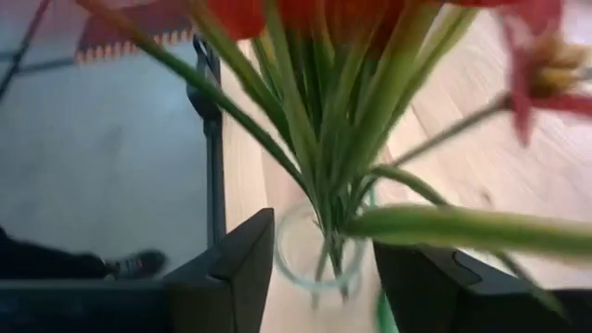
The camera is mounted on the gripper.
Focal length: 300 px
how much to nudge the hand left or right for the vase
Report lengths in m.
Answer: 0.009 to the left
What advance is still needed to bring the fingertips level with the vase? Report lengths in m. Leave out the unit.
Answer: 0.159
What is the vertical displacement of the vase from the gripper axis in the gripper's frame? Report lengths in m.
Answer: 0.109 down
